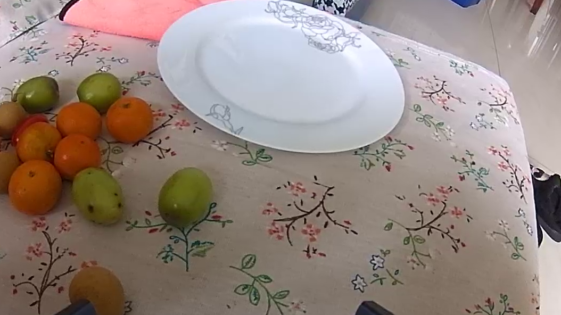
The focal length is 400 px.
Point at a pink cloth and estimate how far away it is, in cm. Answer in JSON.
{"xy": [138, 3], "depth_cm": 34.5}
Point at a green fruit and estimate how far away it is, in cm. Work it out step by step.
Pixel: (184, 197)
Edges: (158, 210), (211, 184)
Apparent size = √((211 − 158)² + (210 − 184)²) = 59 px
True size ≈ 3.3 cm
Depth = focal length × true size ÷ apparent size = 400 × 3.3 ÷ 59 = 22.4 cm
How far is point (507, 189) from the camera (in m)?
0.271
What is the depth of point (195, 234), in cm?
22.5
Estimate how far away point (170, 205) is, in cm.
21.2
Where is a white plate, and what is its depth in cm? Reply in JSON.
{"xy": [282, 75], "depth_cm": 31.2}
